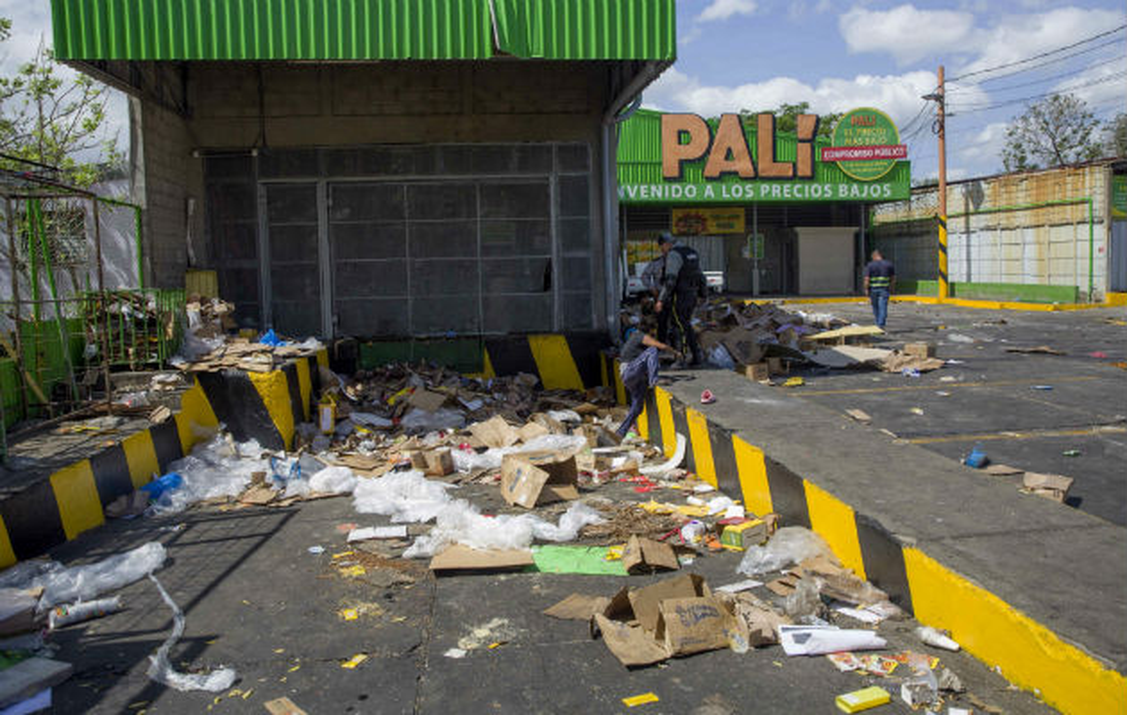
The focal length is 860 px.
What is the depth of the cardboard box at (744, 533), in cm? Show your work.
Opposite edges: (720, 541), (768, 530)
Actual size ≈ 31.2 cm
Apparent size = √((768 - 720)² + (541 - 530)²) = 49 px
Depth = focal length × actual size / apparent size = 860 × 31.2 / 49 = 547.6 cm
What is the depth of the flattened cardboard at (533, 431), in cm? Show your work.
Opposite edges: (518, 438), (548, 428)
Actual size ≈ 31.5 cm
Apparent size = √((548 - 518)² + (438 - 428)²) = 32 px
Depth = focal length × actual size / apparent size = 860 × 31.5 / 32 = 846.6 cm
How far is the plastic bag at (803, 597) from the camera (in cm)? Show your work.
Opposite edges: (803, 578), (803, 621)
Actual size ≈ 20.9 cm
Apparent size = 621 - 578 = 43 px
Depth = focal length × actual size / apparent size = 860 × 20.9 / 43 = 418.0 cm
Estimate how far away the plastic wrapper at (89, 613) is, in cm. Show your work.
Opposite edges: (48, 620), (123, 601)
Actual size ≈ 40.8 cm
Apparent size = √((123 - 48)² + (620 - 601)²) = 77 px
Depth = focal length × actual size / apparent size = 860 × 40.8 / 77 = 455.7 cm
